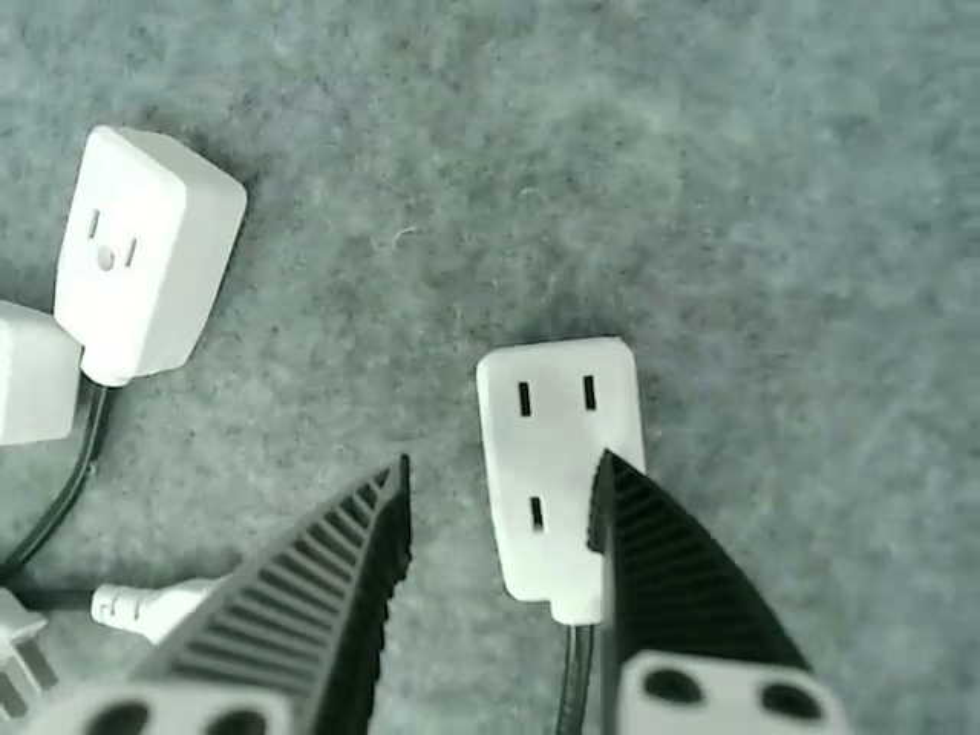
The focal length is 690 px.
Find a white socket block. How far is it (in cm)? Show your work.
Location: (39, 356)
Edge pixels: (40, 313), (40, 440)
Apparent size = 440 - 313 = 127 px
Actual size: about 3.1 cm
Depth = focal length * actual size / apparent size = 690 * 3.1 / 127 = 16.8 cm
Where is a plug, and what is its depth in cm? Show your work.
Location: (559, 401)
Edge pixels: (553, 344), (581, 624)
Apparent size = sqrt((581 - 553)^2 + (624 - 344)^2) = 281 px
Actual size: about 5.9 cm
Depth = focal length * actual size / apparent size = 690 * 5.9 / 281 = 14.5 cm
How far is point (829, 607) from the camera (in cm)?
13.5
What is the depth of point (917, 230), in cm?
12.7
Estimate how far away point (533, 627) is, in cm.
15.0
